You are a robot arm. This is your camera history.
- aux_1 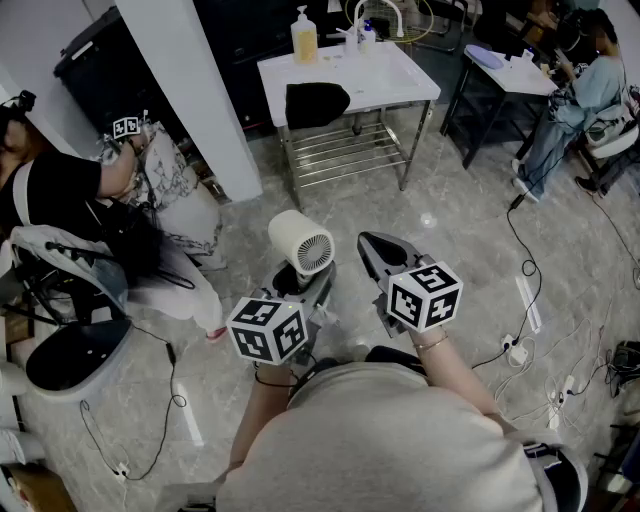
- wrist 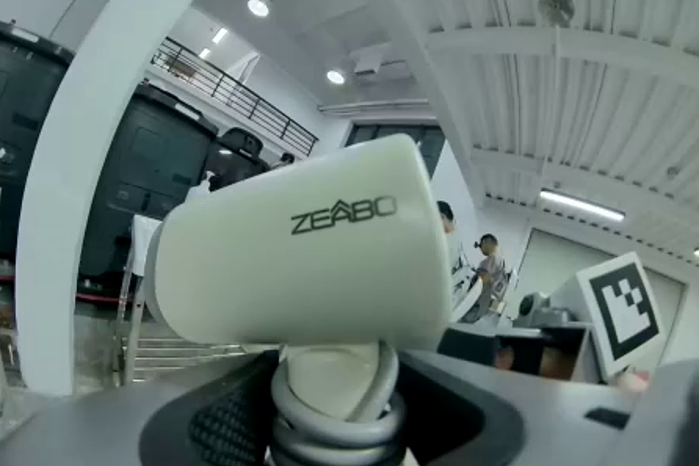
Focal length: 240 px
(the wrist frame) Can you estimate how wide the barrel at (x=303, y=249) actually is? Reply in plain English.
I'd say 2.9 in.

